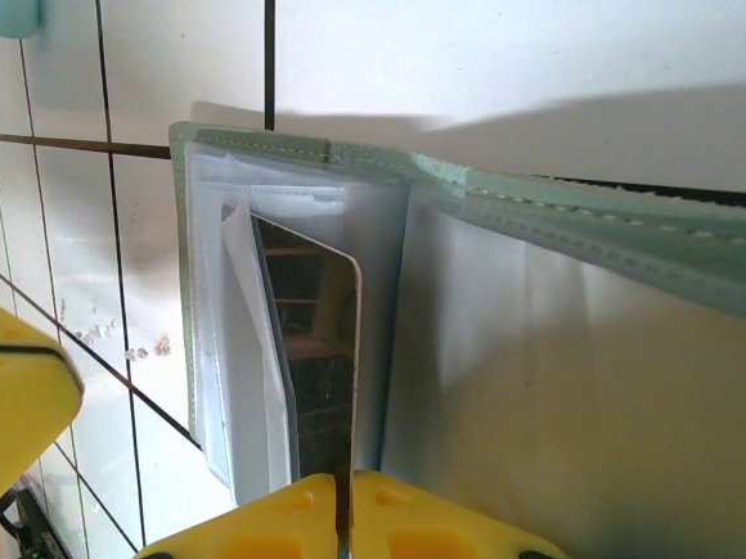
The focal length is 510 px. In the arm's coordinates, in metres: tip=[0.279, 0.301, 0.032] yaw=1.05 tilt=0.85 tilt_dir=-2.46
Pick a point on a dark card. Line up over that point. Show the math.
Dark card: at (315, 347)
Where the gripper would land: (414, 464)
Offset right in the picture ≈ -0.007 m
Offset up in the picture ≈ 0.028 m
Picture right, in the arm's axes = (cos(yaw), sin(yaw)) = (cos(1.05), sin(1.05)) = (0.498, 0.867)
Picture up, in the arm's axes = (-sin(yaw), cos(yaw)) = (-0.867, 0.498)
Move = offset right × picture right + offset up × picture up = -0.007 × (0.498, 0.867) + 0.028 × (-0.867, 0.498) = (-0.028, 0.008) m
New position = tip + move = (0.279, 0.301) + (-0.028, 0.008) = (0.251, 0.309) m
Length of the move = √((-0.028)² + 0.008²) = 0.029 m
Lined up before the move (within 0.02 m)? 0.029 ≥ 0.02, so no
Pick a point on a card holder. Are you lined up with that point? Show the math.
Card holder: at (540, 212)
Where the gripper would land: (414, 464)
Offset right in the picture ≈ 0.026 m
Offset up in the picture ≈ 0.052 m
Picture right, in the arm's axes = (cos(yaw), sin(yaw)) = (cos(1.05), sin(1.05)) = (0.498, 0.867)
Picture up, in the arm's axes = (-sin(yaw), cos(yaw)) = (-0.867, 0.498)
Move = offset right × picture right + offset up × picture up = 0.026 × (0.498, 0.867) + 0.052 × (-0.867, 0.498) = (-0.032, 0.048) m
New position = tip + move = (0.279, 0.301) + (-0.032, 0.048) = (0.247, 0.349) m
Length of the move = √((-0.032)² + 0.048²) = 0.058 m
Lined up (within 0.02 m)? 0.058 ≥ 0.02, so no
